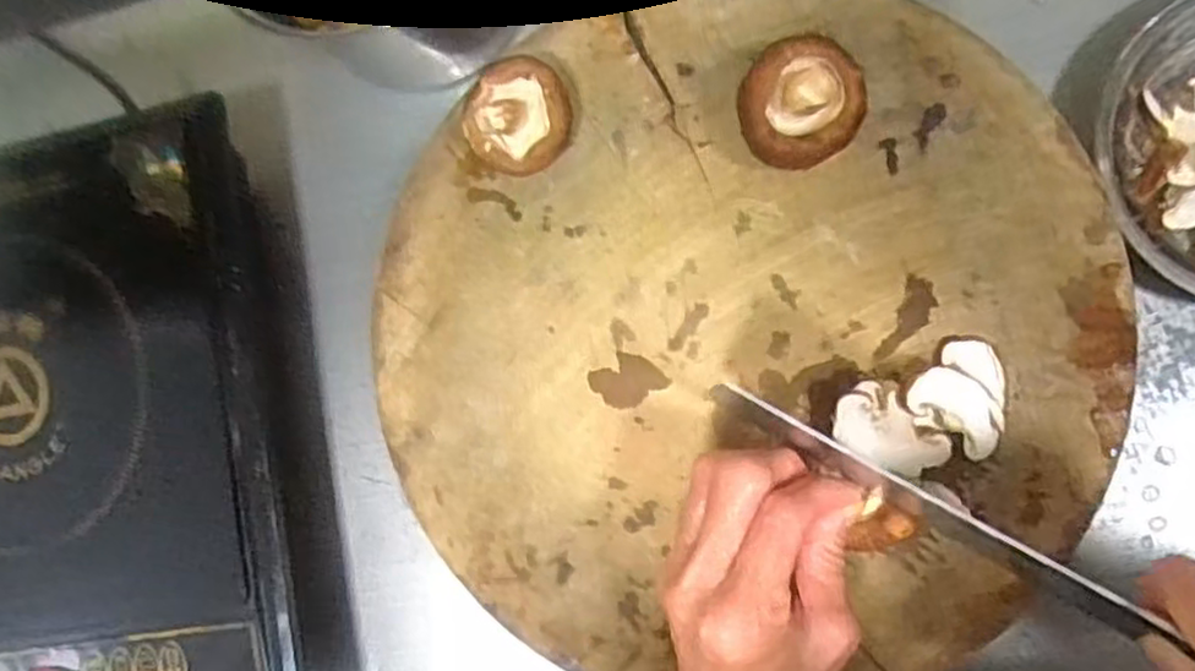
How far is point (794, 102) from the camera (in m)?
0.344
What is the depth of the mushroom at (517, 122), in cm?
39.6
